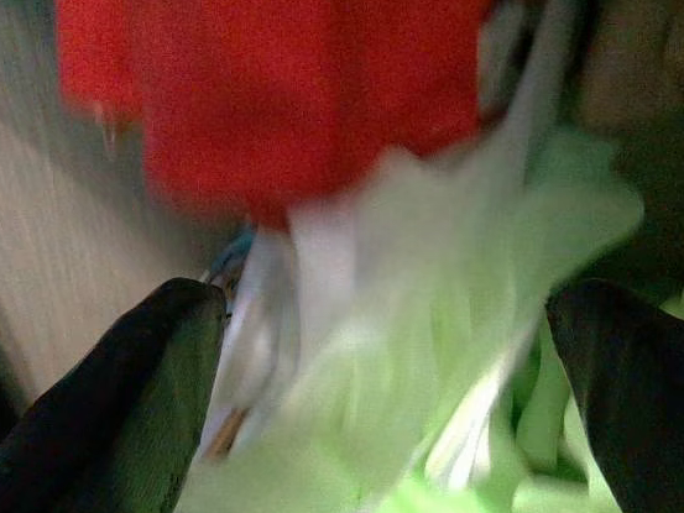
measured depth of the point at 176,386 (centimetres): 7.7
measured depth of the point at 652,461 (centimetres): 7.1
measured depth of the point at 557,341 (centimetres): 10.2
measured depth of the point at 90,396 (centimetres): 6.1
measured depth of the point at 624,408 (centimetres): 7.8
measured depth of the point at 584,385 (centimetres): 8.9
